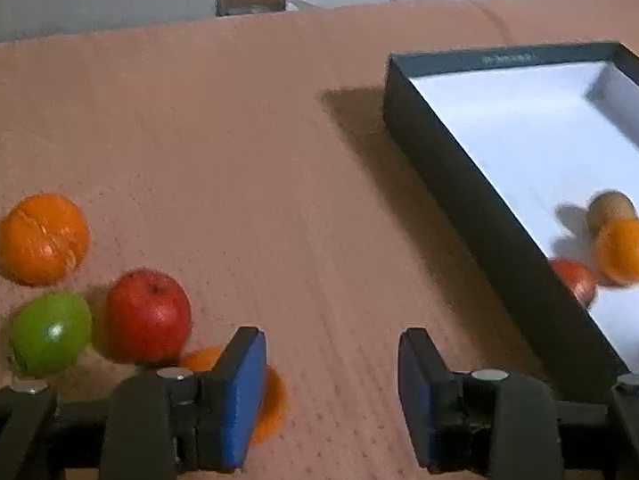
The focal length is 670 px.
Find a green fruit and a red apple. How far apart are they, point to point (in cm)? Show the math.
Green fruit: at (49, 331), depth ≈ 22.1 cm
Red apple: at (148, 307), depth ≈ 22.9 cm
Gap in the image plane ≈ 3.7 cm
Depth gap = 22.9 − 22.1 = 0.8 cm
Total distance = √(gap in the image plane² + depth gap²) = √(3.7² + 0.8²) = 3.8 cm
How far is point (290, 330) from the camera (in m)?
0.261
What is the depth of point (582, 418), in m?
0.096
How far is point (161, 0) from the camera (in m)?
0.520
